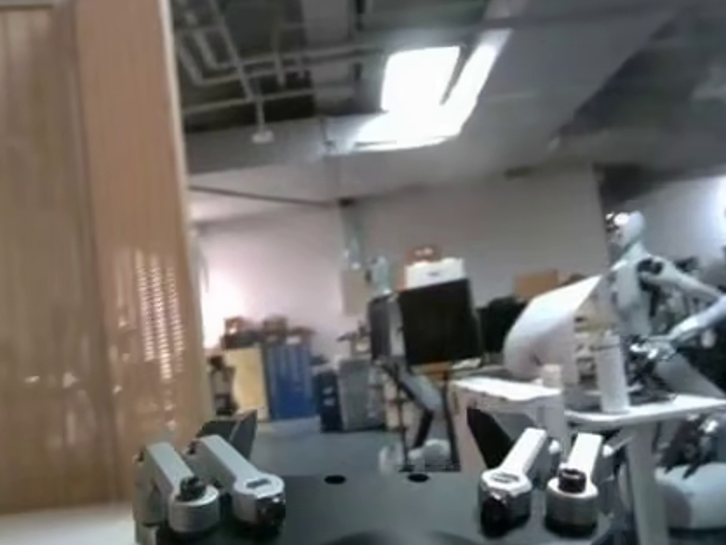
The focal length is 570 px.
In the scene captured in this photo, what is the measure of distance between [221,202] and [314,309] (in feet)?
5.870

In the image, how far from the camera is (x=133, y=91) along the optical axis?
50.85 inches

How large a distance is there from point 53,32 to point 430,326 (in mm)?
1616

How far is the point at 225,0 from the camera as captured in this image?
4319 millimetres

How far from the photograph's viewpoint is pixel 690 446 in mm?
2094

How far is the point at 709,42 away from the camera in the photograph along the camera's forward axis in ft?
19.167

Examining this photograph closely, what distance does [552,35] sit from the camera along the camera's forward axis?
4.796m

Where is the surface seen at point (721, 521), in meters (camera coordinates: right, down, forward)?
(1.567, 1.088, 2.516)

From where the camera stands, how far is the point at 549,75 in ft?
17.862

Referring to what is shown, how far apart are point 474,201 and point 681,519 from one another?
17.011 feet

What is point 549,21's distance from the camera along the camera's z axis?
459.7cm

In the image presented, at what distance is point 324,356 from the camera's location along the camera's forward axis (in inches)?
281.30

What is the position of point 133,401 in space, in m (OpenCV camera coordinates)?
(-0.558, 0.311, 1.356)

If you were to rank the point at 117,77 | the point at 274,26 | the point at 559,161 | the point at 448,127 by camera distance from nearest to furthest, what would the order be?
1. the point at 117,77
2. the point at 274,26
3. the point at 448,127
4. the point at 559,161

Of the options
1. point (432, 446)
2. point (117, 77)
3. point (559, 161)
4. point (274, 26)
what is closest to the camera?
point (117, 77)

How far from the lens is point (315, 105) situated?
6467 mm

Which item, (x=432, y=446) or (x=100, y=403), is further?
(x=432, y=446)

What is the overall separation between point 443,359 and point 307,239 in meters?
5.162

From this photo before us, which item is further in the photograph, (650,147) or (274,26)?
(650,147)

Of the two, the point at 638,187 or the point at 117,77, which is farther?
the point at 638,187

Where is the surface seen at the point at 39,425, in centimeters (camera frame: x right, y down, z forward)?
(-80.1, 37.8, 136.9)

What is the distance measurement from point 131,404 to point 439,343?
1.278 m

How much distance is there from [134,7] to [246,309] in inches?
236.81
